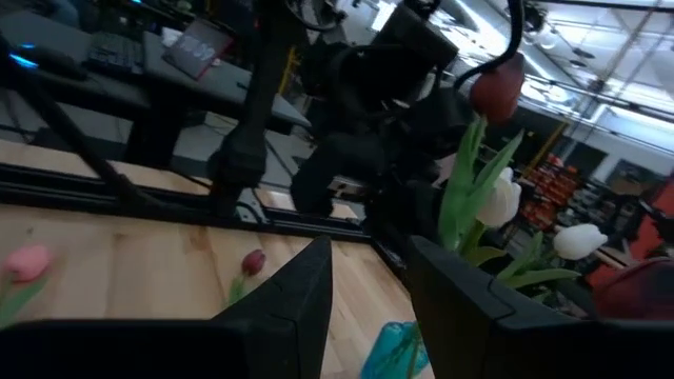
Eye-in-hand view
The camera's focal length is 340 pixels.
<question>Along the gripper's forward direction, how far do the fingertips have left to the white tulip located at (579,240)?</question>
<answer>22.2 cm.</answer>
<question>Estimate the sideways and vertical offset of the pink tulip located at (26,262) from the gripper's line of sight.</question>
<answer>34.3 cm left and 14.1 cm down to line up with the pink tulip located at (26,262).</answer>
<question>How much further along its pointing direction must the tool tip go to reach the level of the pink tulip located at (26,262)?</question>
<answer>Still 21.3 cm.</answer>
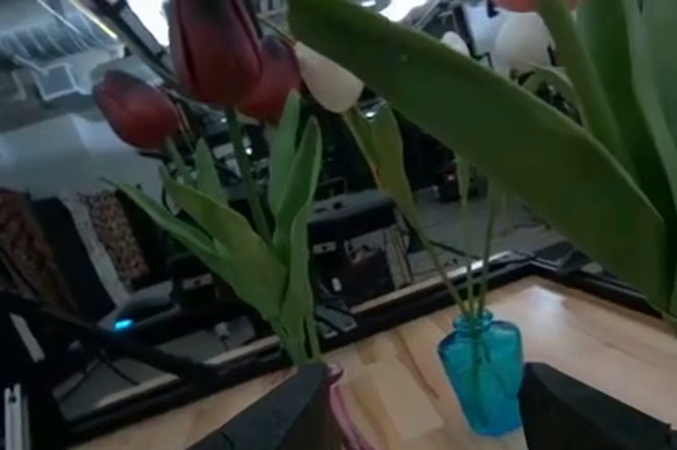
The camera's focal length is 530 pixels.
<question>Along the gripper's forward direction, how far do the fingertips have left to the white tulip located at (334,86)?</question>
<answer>24.3 cm.</answer>
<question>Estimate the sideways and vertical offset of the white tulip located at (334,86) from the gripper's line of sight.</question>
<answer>3.9 cm left and 6.2 cm up to line up with the white tulip located at (334,86).</answer>
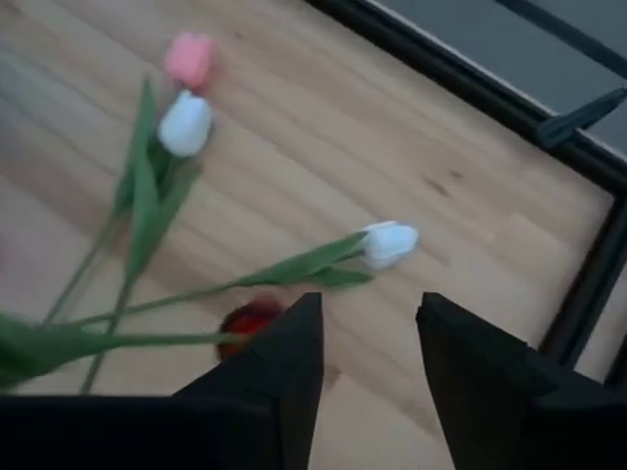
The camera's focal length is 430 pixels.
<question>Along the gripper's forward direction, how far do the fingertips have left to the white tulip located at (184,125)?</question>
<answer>22.3 cm.</answer>
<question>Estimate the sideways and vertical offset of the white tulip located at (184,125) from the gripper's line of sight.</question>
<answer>12.2 cm left and 2.3 cm up to line up with the white tulip located at (184,125).</answer>
